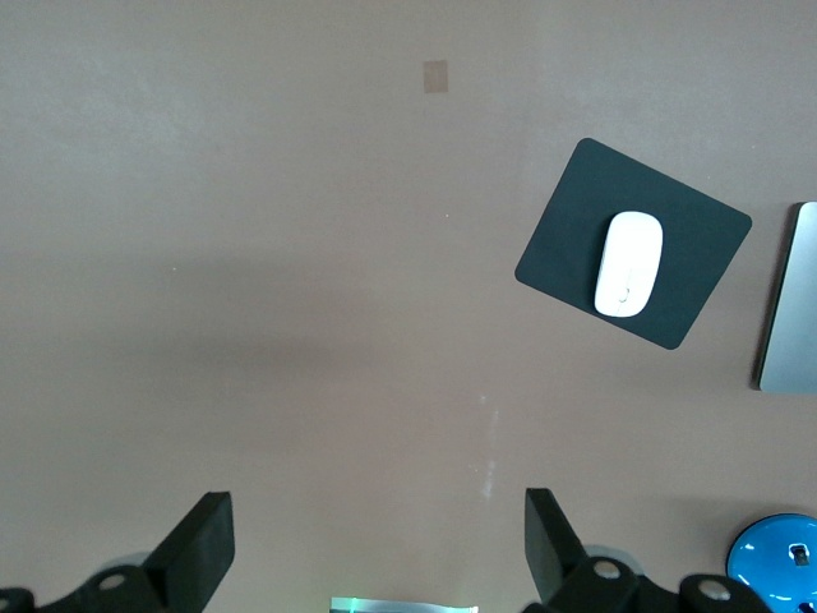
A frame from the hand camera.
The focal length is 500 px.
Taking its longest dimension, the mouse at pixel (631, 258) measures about 11.0 centimetres.
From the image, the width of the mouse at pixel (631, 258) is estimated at 5.9 centimetres.
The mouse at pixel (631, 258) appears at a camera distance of 50.7 centimetres.
